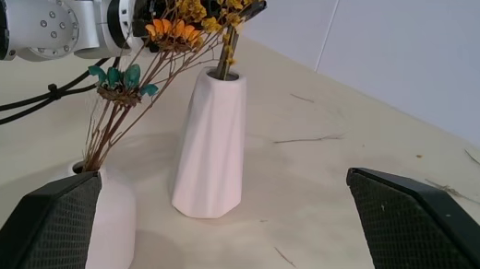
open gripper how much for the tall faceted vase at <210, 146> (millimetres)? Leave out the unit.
59
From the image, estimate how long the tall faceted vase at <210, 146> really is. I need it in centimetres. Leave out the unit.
15
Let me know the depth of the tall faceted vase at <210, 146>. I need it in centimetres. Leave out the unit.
33
